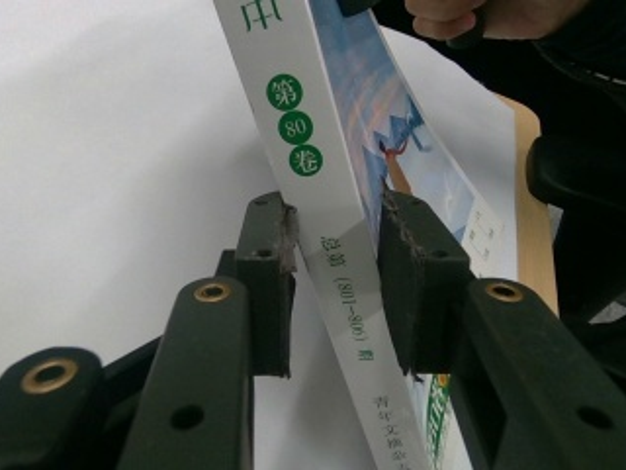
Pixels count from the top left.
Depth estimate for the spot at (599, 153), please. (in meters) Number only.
0.369
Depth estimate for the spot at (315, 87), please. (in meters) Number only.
0.091
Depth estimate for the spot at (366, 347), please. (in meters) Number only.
0.116
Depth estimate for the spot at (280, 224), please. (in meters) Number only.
0.094
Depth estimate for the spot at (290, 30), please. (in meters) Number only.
0.086
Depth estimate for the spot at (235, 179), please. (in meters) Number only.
0.255
